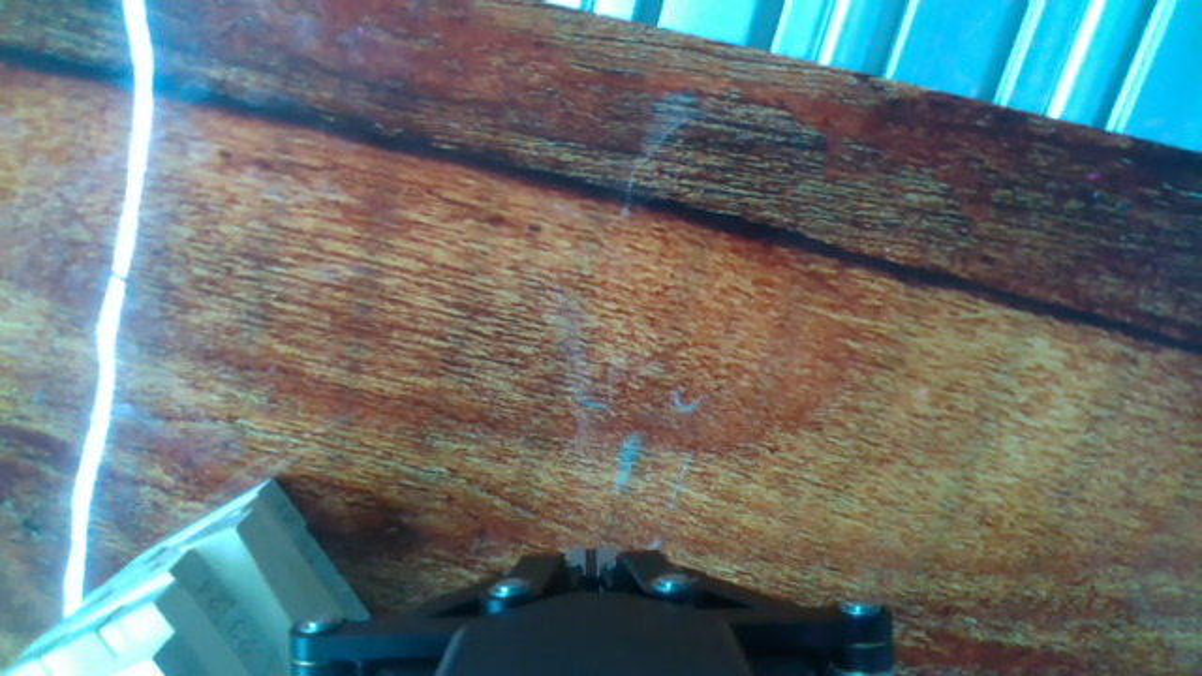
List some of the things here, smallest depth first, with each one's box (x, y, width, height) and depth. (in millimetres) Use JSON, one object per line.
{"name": "white plastic block", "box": [6, 481, 362, 195], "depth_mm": 296}
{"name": "white cable", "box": [62, 0, 92, 618], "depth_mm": 343}

